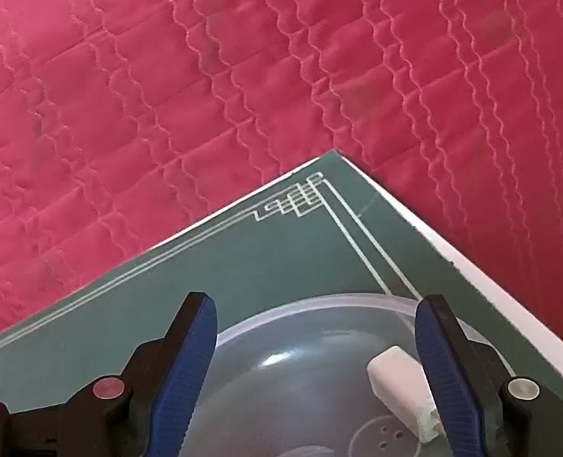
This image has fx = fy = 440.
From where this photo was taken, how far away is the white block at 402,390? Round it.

Close to 7 in.

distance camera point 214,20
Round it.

I'd say 17 in.

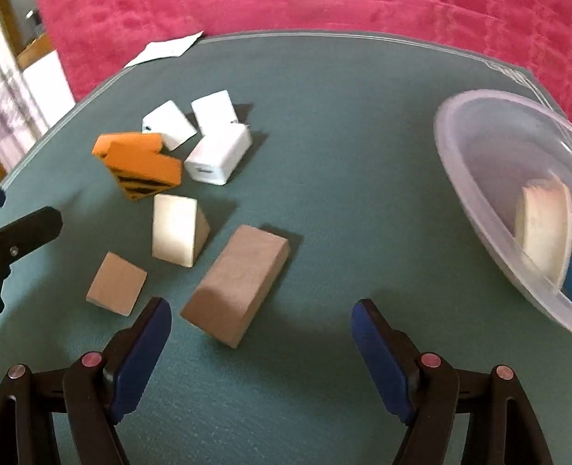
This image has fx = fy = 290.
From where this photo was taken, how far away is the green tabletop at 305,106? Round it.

Close to 10 in.

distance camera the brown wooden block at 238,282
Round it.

I'd say 5 in.

